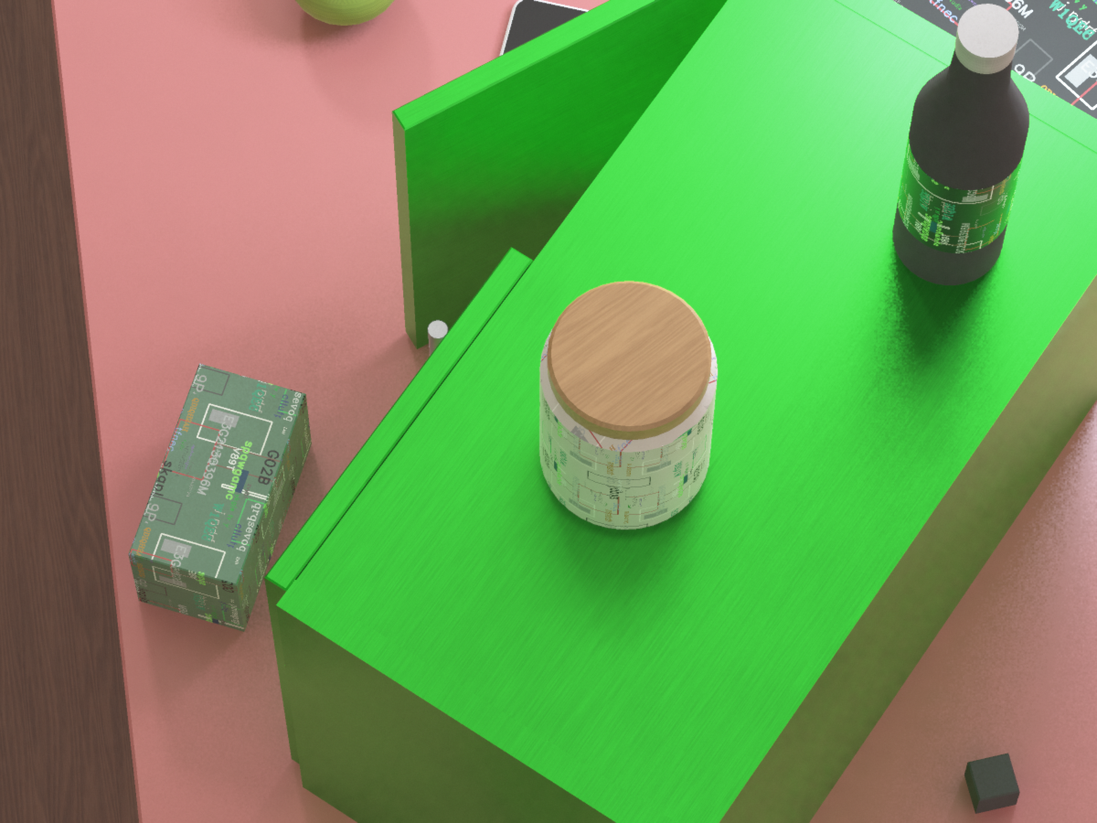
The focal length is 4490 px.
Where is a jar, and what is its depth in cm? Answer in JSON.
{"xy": [626, 405], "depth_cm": 223.5}
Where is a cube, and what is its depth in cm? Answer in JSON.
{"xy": [992, 783], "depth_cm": 257.6}
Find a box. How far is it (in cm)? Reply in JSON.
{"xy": [220, 497], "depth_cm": 258.9}
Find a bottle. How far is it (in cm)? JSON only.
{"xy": [963, 155], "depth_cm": 227.1}
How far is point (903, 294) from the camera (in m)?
2.402
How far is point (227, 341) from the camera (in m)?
2.712
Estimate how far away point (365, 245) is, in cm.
273.8
